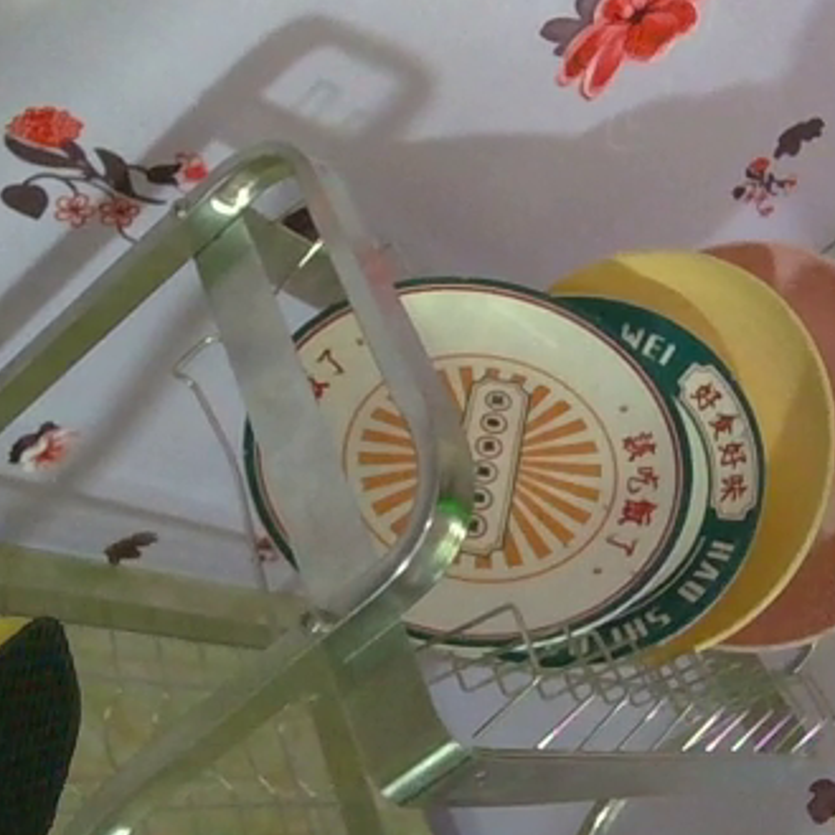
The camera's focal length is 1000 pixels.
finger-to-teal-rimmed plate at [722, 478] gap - 37 centimeters
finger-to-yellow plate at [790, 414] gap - 37 centimeters
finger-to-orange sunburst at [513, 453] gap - 32 centimeters
